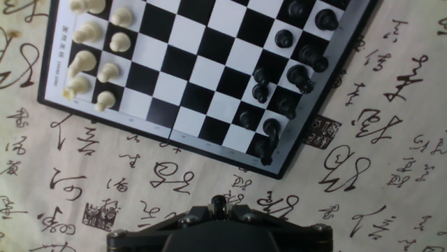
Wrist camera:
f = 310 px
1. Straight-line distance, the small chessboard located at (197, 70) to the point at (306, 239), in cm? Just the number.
16.3
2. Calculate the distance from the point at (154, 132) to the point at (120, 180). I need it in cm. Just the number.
7.3
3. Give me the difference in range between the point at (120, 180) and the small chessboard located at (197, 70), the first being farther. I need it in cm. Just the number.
5.9
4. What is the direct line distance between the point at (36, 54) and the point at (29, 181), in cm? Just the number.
12.6
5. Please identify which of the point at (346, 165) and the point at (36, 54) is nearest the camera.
point at (36, 54)
